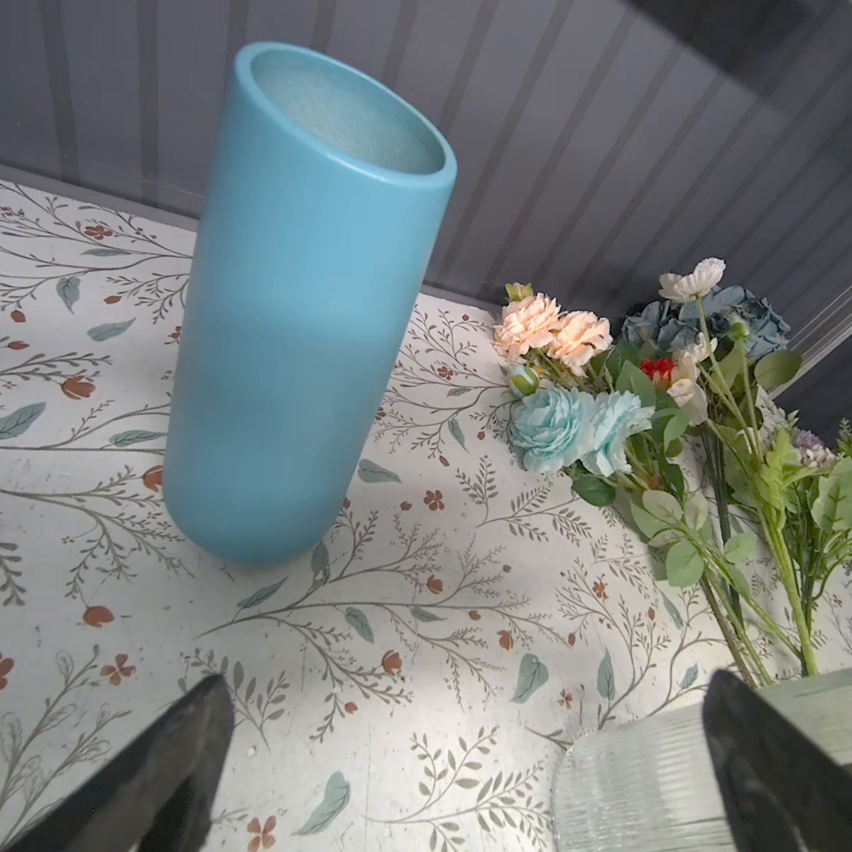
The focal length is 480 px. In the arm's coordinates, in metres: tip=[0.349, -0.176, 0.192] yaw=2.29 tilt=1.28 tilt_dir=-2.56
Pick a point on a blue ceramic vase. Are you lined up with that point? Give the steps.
Blue ceramic vase: pixel (334, 167)
Going straight down, the gripper lands at: (295, 831)
Offset right in the picture ≈ -0.054 m (as if seen from straight overhead; perspective puts the point's pixel right of the landing spot)
Offset up in the picture ≈ 0.107 m
Picture right, in the arm's axes = (cos(yaw), sin(yaw)) = (cos(2.29), sin(2.29)) = (-0.659, 0.752)
Picture up, in the arm's axes = (-sin(yaw), cos(yaw)) = (-0.752, -0.659)
Move = offset right × picture right + offset up × picture up = -0.054 × (-0.659, 0.752) + 0.107 × (-0.752, -0.659) = (-0.045, -0.111) m
Goal = tip + move = (0.349, -0.176) + (-0.045, -0.111) = (0.304, -0.287) m
Distance to move = √((-0.045)² + (-0.111)²) = 0.120 m
Lined up (within 0.02 m)? 0.120 ≥ 0.02, so no
